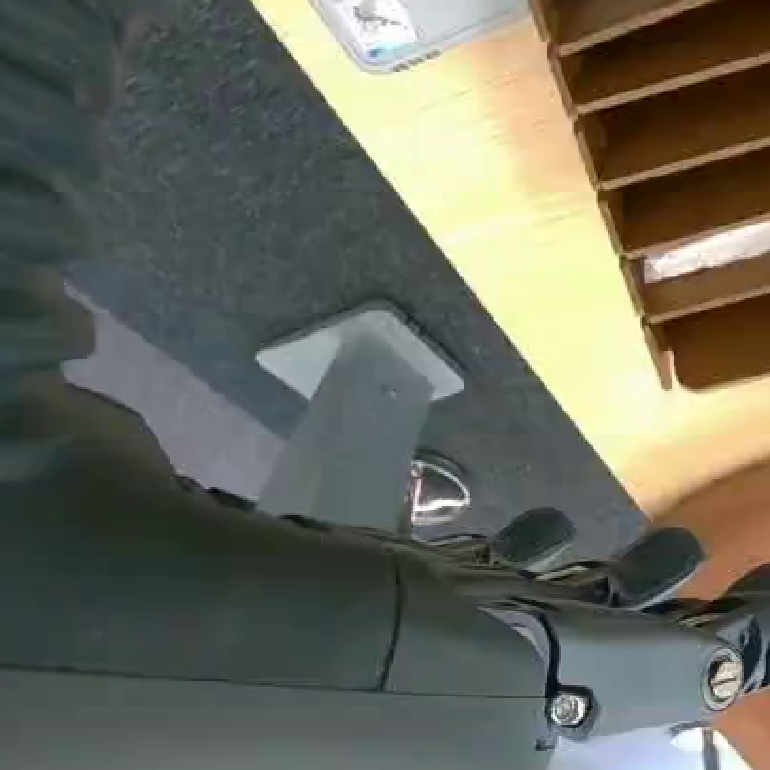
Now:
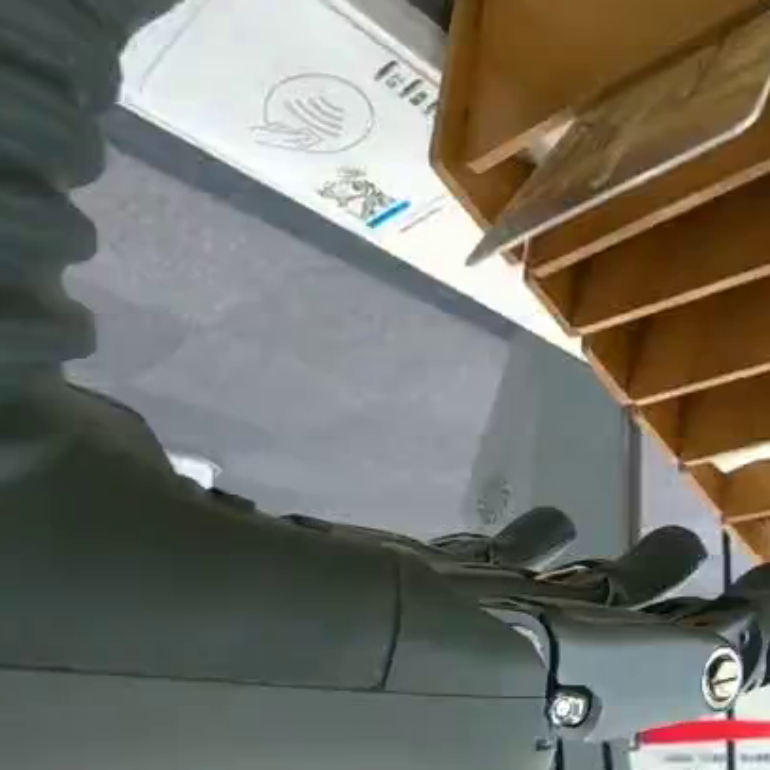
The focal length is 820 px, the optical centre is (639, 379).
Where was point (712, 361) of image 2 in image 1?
[674, 150]
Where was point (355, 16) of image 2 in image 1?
out of view
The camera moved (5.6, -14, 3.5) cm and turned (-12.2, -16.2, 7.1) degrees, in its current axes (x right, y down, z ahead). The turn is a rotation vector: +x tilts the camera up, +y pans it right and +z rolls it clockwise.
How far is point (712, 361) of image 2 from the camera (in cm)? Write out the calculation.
Match in image 1: (674, 150)
Lens distortion: small
Corrected for the turn = (674, 150) rotated by (12.2, 16.2, -7.1) degrees = (885, -91)
Shift in y = -91 - 361 = -452 px
Pixels from centre = -91 - 379 = -470 px
Depth = (focal length * move down - pixels from centre * move ahead) / shift = (820 * (-14) - (-470) * 3.5) / (-452) = (-11480 - (-1645)) / (-452) = -9835 / (-452) = 21.8 cm
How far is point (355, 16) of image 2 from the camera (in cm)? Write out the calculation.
Match in image 1: out of view, so can't triangulate
Estimated depth: about 20.2 cm
